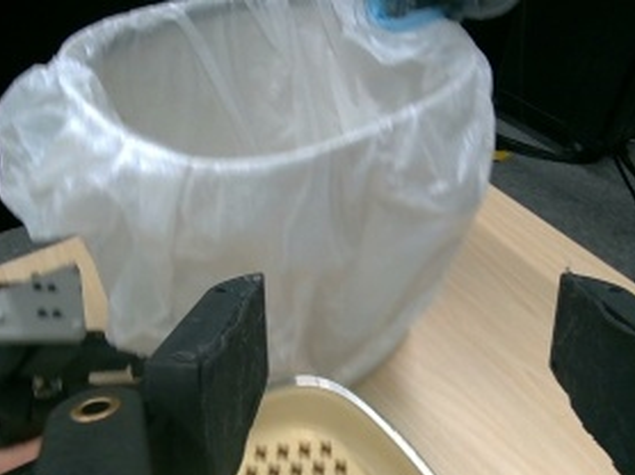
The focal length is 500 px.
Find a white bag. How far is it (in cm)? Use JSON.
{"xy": [240, 138], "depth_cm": 38.2}
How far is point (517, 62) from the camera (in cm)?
170.1
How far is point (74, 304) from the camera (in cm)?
27.8
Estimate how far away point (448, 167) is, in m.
0.245
